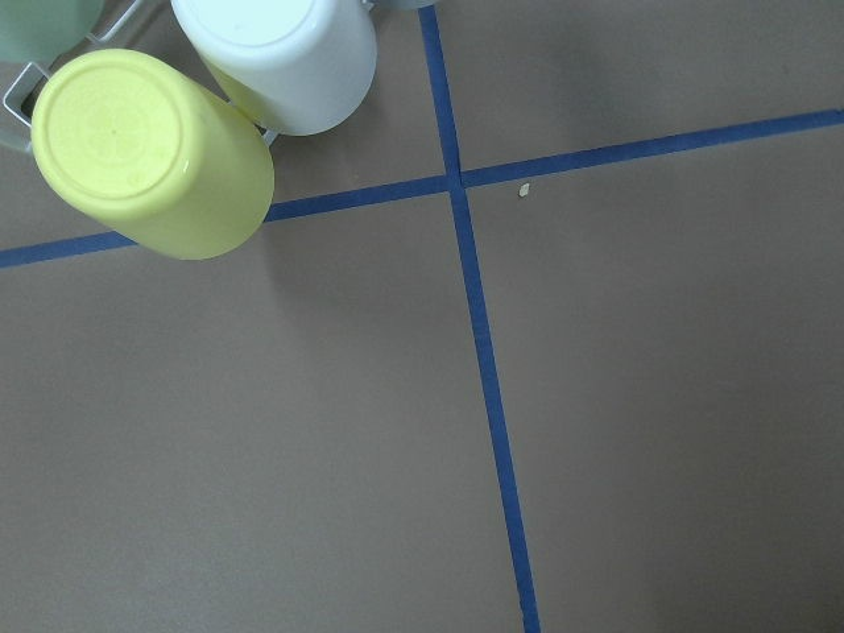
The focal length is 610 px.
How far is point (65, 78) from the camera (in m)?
0.200
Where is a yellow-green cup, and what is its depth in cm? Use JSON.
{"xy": [139, 148], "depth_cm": 20.3}
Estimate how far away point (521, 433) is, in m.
0.370
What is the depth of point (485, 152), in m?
0.363
